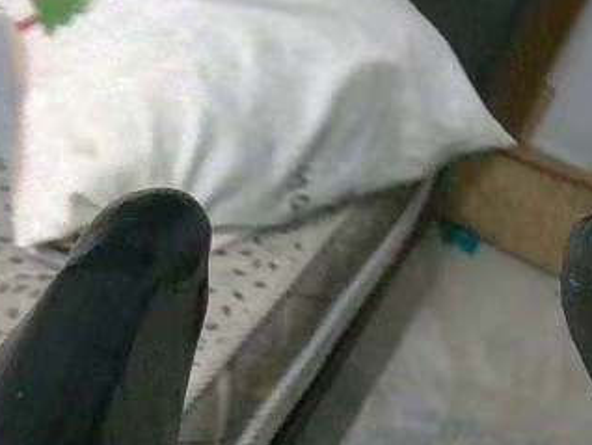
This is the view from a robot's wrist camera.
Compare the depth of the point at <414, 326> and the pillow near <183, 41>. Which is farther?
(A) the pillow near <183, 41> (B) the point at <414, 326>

(B)

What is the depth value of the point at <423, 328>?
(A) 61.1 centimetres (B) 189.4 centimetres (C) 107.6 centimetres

(C)

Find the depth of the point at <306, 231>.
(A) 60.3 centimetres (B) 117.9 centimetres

(A)

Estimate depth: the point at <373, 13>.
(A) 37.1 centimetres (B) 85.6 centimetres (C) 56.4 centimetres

(C)

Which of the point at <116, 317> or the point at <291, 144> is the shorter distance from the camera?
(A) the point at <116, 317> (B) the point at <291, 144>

(A)

